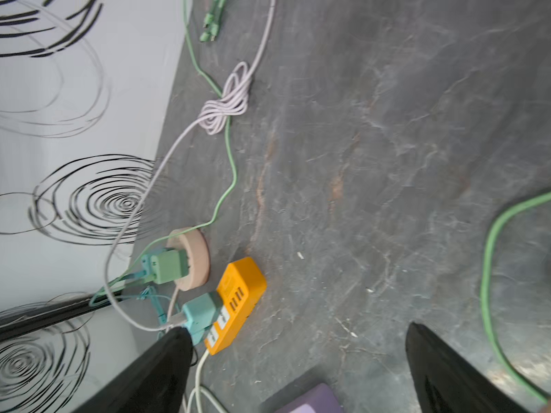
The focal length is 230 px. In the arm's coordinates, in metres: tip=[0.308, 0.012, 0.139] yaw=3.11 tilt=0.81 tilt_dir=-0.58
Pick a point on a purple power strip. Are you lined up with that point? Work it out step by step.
Purple power strip: at (317, 400)
Spot straight below the gripper: (398, 261)
Error right in the image ≈ -0.068 m
Error up in the image ≈ -0.145 m
Image right, in the arm's axes = (cos(yaw), sin(yaw)) = (cos(3.11), sin(3.11)) = (-1.000, 0.032)
Image up, in the arm's axes = (-sin(yaw), cos(yaw)) = (-0.032, -1.000)
Move = error right × image right + error up × image up = -0.068 × (-1.000, 0.032) + (-0.145) × (-0.032, -1.000) = (0.073, 0.143) m
New position = tip + move = (0.308, 0.012) + (0.073, 0.143) = (0.381, 0.155) m
Distance to move = √(0.073² + 0.143²) = 0.161 m
Lined up (within 0.02 m)? 0.161 ≥ 0.02, so no
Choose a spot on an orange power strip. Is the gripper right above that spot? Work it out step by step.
Orange power strip: at (241, 287)
Spot straight below the gripper: (398, 261)
Error right in the image ≈ -0.173 m
Error up in the image ≈ -0.060 m
Image right, in the arm's axes = (cos(yaw), sin(yaw)) = (cos(3.11), sin(3.11)) = (-1.000, 0.032)
Image up, in the arm's axes = (-sin(yaw), cos(yaw)) = (-0.032, -1.000)
Move = error right × image right + error up × image up = -0.173 × (-1.000, 0.032) + (-0.060) × (-0.032, -1.000) = (0.175, 0.054) m
New position = tip + move = (0.308, 0.012) + (0.175, 0.054) = (0.483, 0.066) m
Distance to move = √(0.175² + 0.054²) = 0.183 m
Lined up (within 0.02 m)? 0.183 ≥ 0.02, so no
